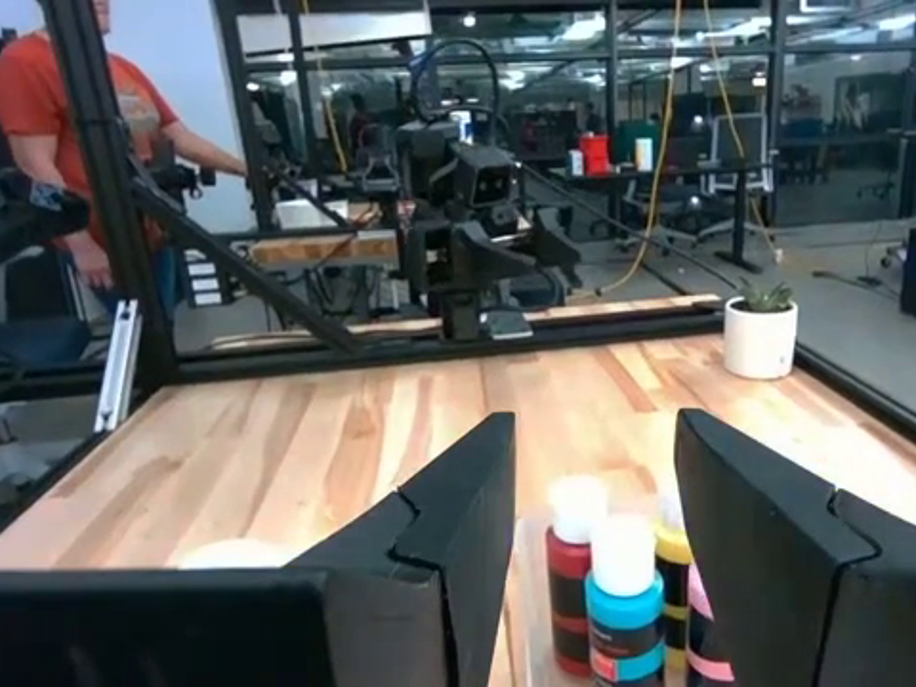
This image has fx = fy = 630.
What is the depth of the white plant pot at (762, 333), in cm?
65.7
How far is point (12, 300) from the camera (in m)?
2.26
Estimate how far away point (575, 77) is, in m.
4.61
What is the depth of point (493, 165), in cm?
59.2
